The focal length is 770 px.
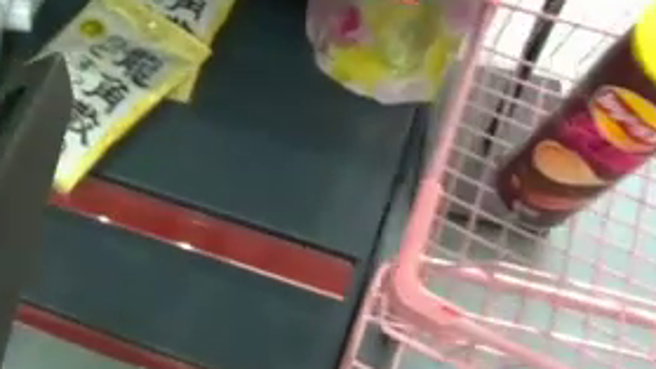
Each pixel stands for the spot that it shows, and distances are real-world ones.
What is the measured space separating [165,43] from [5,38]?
15.7 cm

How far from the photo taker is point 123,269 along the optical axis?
3.428 ft

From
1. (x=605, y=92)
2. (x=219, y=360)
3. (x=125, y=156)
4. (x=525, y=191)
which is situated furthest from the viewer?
(x=219, y=360)

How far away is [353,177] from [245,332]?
404 millimetres

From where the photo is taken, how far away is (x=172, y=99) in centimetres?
71.2

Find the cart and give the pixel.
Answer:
(433, 311)

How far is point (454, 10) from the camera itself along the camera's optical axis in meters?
0.641

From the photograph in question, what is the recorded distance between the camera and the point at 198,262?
41.45 inches

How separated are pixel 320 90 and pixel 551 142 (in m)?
0.274

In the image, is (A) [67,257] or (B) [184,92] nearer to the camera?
(B) [184,92]

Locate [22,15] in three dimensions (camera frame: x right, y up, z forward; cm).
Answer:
(-29.1, 16.1, 71.1)

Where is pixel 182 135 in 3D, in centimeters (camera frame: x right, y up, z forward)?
(-13.3, 4.5, 70.0)

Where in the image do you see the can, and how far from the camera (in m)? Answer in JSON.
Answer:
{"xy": [603, 125], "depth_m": 0.459}

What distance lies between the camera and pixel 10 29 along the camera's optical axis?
0.719 meters

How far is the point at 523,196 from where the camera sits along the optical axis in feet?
1.841

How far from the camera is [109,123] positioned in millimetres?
671

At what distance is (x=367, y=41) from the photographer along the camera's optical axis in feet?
2.231

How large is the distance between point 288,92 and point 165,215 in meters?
0.161

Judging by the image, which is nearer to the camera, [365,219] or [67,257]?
[365,219]
